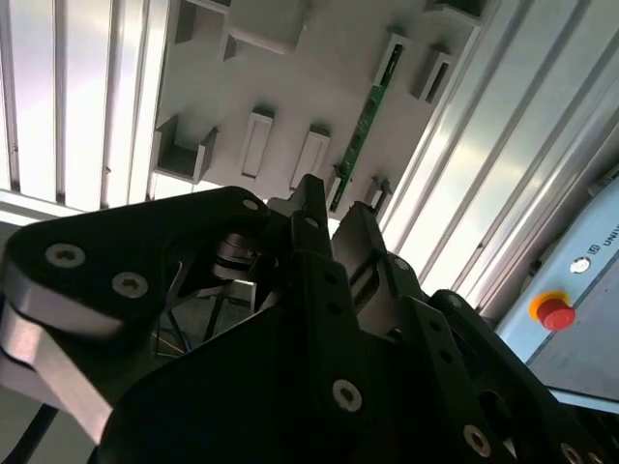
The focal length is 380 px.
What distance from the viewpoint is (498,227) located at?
36.8 centimetres

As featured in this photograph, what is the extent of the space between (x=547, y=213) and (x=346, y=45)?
0.25m

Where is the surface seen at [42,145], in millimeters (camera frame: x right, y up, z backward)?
(-230, 72, -328)

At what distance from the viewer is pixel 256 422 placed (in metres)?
0.06

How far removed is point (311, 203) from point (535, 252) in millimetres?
335

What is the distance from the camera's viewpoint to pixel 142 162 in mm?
336

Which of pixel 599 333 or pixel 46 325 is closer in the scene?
pixel 46 325

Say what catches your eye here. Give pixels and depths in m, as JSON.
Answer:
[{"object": "red button", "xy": [554, 311], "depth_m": 0.343}, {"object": "grey holder plate", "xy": [319, 86], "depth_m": 0.295}]

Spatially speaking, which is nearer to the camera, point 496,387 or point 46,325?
point 46,325

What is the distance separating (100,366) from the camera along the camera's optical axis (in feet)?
0.21

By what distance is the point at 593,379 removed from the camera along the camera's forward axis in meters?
0.43

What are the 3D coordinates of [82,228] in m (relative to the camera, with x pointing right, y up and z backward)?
(-0.046, 0.000, -0.078)

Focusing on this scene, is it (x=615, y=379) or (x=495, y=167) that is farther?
(x=615, y=379)

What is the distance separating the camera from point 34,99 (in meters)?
0.31

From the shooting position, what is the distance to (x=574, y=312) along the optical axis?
0.34 metres

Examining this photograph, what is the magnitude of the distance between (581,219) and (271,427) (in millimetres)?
357

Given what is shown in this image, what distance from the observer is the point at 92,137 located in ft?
1.06

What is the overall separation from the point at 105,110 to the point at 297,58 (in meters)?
0.16
